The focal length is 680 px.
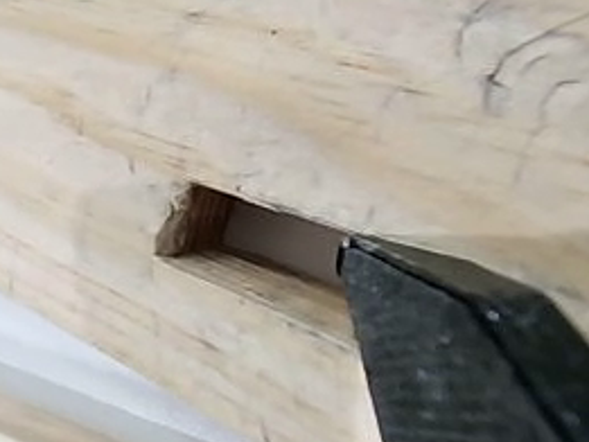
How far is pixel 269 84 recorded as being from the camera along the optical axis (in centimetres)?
11.0

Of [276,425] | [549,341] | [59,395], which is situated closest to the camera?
[549,341]

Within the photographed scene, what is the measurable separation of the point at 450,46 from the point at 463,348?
0.048 meters

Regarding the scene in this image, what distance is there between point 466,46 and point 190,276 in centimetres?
5.2

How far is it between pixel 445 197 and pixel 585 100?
0.065 feet

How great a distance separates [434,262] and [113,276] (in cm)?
5.4

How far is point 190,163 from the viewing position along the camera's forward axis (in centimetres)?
11.2

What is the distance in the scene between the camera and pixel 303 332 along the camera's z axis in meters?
0.103

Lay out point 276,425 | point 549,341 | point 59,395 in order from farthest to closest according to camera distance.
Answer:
point 59,395 > point 276,425 > point 549,341

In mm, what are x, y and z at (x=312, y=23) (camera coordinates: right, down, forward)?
(2, -31, 110)

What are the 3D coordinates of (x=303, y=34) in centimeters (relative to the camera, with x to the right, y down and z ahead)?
(0.1, -2.9, 11.0)

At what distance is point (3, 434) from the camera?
0.131m

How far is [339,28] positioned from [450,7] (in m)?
0.015

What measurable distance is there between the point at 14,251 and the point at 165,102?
0.132 feet

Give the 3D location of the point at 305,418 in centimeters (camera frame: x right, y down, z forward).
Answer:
(0.1, 2.8, 10.1)

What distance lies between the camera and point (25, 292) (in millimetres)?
118

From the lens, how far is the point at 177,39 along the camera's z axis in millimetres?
116

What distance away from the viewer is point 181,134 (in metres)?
0.114

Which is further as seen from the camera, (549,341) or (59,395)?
(59,395)

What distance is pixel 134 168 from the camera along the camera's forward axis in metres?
0.115

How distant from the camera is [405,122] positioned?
10.4 centimetres
